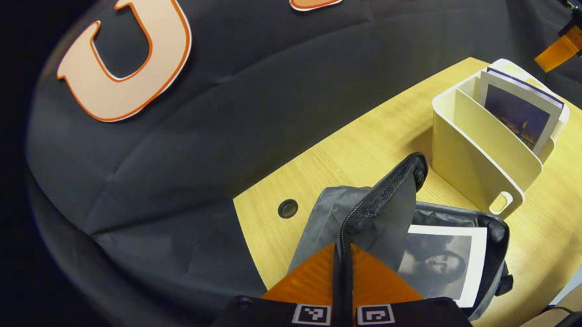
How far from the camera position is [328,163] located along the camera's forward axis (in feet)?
1.870

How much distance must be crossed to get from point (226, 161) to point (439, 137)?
48.0cm

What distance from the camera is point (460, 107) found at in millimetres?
304

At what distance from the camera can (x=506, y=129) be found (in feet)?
0.694

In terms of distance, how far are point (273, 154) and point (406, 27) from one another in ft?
1.807

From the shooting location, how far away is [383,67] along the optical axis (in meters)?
0.486

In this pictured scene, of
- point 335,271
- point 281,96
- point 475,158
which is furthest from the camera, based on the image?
point 281,96

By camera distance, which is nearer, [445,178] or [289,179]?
[445,178]

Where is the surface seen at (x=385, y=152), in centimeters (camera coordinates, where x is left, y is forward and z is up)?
(-24.8, 50.8, 3.3)

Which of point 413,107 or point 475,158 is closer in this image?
point 475,158

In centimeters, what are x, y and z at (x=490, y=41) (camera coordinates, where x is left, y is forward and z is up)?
(-94.4, 49.8, 73.8)

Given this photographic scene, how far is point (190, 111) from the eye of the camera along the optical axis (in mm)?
358

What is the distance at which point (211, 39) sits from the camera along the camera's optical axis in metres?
0.271

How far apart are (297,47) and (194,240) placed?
72.9cm

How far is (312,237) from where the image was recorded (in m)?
0.406

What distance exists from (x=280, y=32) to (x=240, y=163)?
363mm

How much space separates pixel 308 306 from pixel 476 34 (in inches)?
44.68

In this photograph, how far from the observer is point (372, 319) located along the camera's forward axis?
5.2 centimetres

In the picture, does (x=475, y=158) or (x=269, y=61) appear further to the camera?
(x=269, y=61)

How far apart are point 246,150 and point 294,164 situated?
0.552 feet

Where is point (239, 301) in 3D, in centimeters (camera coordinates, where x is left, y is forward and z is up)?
(2.6, 6.9, -6.5)

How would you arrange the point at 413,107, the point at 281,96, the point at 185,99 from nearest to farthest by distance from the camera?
the point at 185,99, the point at 281,96, the point at 413,107

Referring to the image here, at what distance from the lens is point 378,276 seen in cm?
8.9
